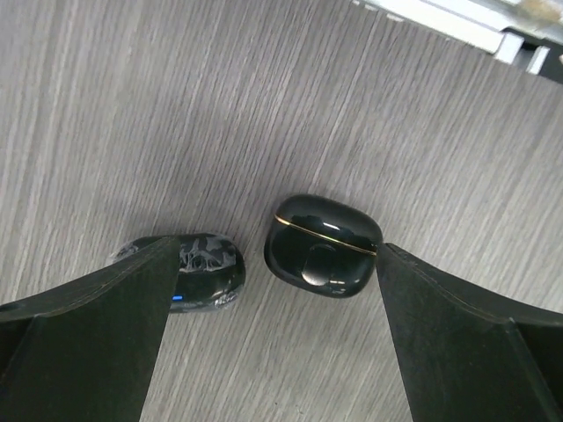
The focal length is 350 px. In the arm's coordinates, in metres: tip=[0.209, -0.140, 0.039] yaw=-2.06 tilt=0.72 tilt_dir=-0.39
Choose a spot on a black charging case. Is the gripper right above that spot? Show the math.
Black charging case: pixel (321, 242)
Where the gripper would land: (278, 247)
Gap right in the picture: about 0.020 m
Gap up in the picture: about 0.004 m
Picture right, in the arm's axes = (cos(yaw), sin(yaw)) = (cos(-2.06), sin(-2.06)) = (-0.470, -0.883)
Picture up, in the arm's axes = (-sin(yaw), cos(yaw)) = (0.883, -0.470)
Move = gap right * picture right + gap up * picture up = 0.020 * (-0.470, -0.883) + 0.004 * (0.883, -0.470) = (-0.006, -0.020) m
Goal = tip + move = (0.209, -0.140) + (-0.006, -0.020) = (0.203, -0.160) m
Distance to move = sqrt((-0.006)^2 + (-0.020)^2) = 0.021 m
Lined up (within 0.02 m)? 0.021 >= 0.02, so no
